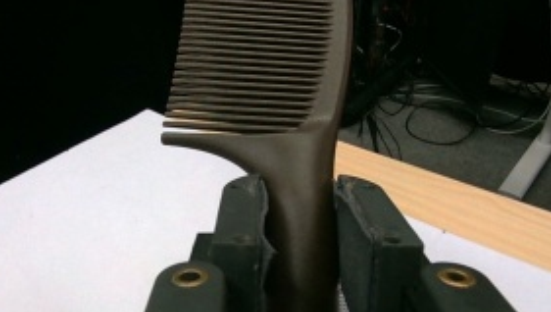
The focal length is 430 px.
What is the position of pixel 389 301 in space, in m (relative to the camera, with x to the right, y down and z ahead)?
(0.020, 0.026, 0.074)

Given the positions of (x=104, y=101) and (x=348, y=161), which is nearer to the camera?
(x=348, y=161)

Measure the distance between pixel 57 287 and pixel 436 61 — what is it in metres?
1.78

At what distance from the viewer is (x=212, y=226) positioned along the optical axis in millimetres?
373

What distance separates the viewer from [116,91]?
2.771 feet

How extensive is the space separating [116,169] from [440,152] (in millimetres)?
1328

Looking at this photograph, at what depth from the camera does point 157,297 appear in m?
0.06

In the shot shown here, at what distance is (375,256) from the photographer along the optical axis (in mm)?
73

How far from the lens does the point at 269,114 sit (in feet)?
0.40

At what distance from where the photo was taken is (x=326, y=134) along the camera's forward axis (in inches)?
4.64

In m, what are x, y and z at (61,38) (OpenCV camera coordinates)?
(-0.364, -0.200, 0.729)

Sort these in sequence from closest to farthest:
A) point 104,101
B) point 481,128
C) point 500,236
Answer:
1. point 500,236
2. point 104,101
3. point 481,128

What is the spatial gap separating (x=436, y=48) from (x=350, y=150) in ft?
4.89

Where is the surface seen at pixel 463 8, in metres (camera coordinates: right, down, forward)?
(0.666, -0.519, 1.562)

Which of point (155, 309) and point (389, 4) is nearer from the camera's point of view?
point (155, 309)

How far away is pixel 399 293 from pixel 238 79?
0.08 m

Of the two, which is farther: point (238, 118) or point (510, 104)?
point (510, 104)

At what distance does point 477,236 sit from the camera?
14.49 inches

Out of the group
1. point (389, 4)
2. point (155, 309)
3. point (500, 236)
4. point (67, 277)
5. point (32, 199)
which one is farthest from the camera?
point (389, 4)

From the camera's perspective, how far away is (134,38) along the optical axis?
837 mm

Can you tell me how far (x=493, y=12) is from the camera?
4.584 ft

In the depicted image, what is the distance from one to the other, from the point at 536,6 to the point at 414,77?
54.4 centimetres

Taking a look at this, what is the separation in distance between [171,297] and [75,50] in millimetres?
797
